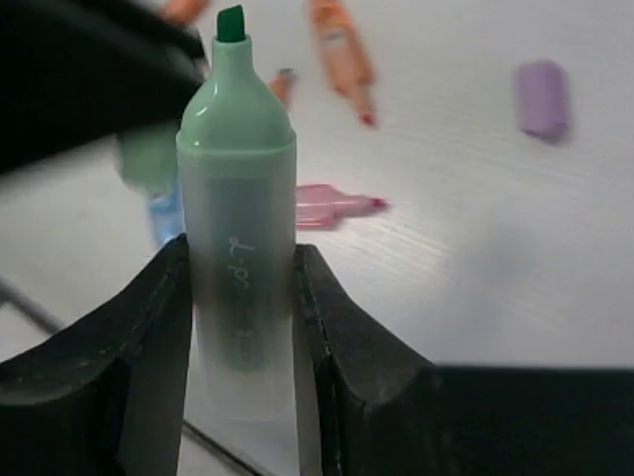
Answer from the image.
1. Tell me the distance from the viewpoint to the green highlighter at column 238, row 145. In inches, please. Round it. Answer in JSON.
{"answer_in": 5}
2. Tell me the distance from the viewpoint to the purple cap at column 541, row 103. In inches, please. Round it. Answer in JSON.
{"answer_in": 14}
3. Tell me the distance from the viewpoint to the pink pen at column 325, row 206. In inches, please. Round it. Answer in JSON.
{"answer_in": 16}
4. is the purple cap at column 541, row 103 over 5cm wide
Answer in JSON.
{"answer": false}
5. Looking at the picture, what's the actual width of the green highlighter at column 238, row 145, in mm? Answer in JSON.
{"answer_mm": 22}
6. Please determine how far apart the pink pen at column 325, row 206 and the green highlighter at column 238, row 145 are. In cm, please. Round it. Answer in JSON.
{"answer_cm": 29}
